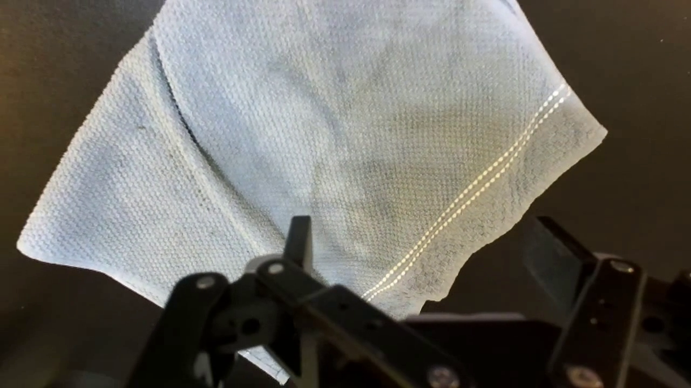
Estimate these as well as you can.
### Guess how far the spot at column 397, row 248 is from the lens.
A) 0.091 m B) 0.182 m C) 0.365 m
C)

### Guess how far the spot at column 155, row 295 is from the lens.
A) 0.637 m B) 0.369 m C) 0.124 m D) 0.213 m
B)

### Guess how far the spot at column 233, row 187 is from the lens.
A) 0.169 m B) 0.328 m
B)

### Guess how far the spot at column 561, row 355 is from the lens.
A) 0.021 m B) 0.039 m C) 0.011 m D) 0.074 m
D)

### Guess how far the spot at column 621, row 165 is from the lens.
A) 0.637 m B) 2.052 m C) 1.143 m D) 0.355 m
D)

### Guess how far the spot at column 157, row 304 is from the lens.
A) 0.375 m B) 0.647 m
A)

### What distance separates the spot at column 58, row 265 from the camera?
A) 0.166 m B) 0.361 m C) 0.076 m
B)

